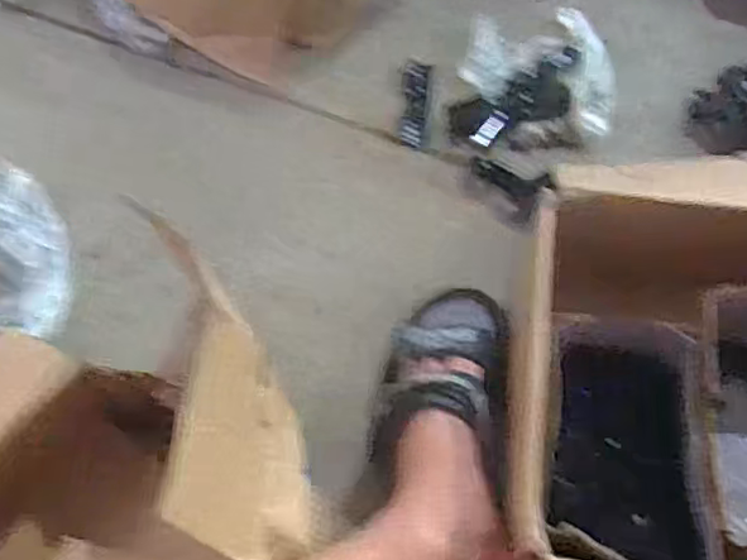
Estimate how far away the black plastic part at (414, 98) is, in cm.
88.0
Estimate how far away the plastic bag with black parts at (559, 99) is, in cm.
91.3
